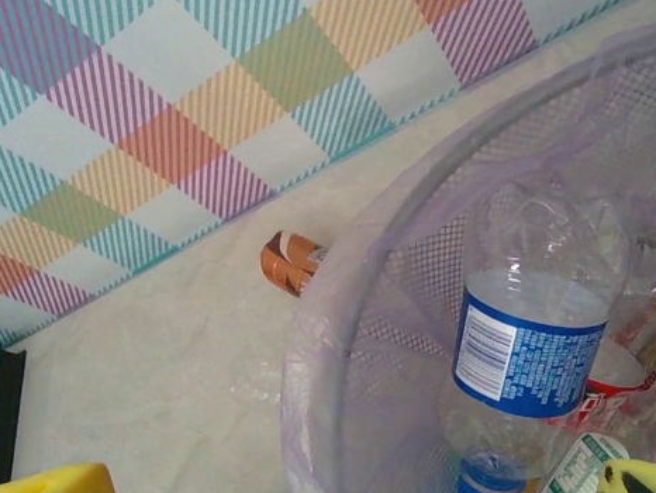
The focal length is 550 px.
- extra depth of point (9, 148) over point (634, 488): 53.3 cm
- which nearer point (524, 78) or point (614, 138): point (614, 138)
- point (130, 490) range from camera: 62.4 cm
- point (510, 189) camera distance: 21.2 cm
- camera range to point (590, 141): 21.0 cm
